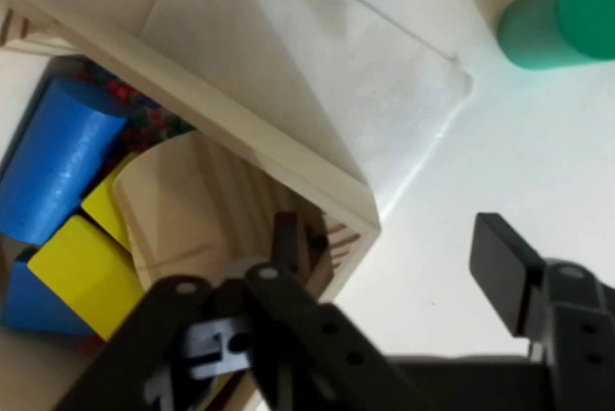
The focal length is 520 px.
the blue cylinder real-world length: 0.065 m.
